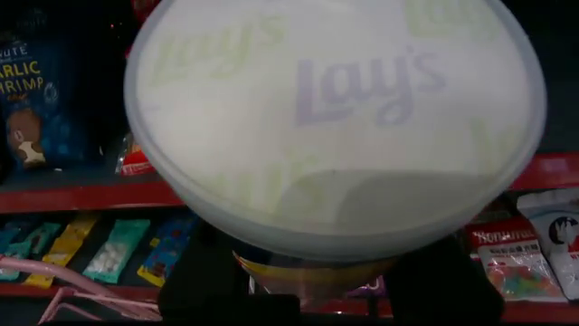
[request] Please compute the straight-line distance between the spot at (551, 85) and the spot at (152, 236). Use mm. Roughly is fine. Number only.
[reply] 984
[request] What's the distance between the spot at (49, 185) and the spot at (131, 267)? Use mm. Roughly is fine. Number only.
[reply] 418
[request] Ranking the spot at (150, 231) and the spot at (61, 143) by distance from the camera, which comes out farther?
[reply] spot at (150, 231)
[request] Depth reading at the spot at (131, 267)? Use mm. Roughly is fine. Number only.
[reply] 849
